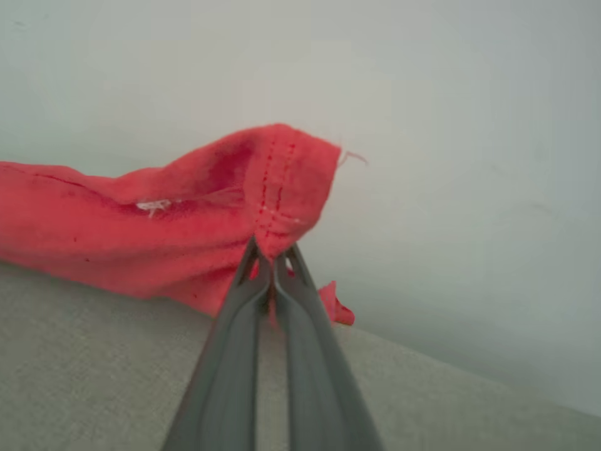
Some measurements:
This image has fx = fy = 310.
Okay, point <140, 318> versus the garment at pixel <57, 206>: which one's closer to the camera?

The garment at pixel <57, 206>

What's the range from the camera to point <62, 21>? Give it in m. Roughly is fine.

0.32 m

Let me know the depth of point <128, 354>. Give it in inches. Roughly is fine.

8 in

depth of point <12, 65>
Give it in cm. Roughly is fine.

38 cm

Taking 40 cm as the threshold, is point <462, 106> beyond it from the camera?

No

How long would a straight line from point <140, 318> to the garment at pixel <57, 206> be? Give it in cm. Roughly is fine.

12 cm

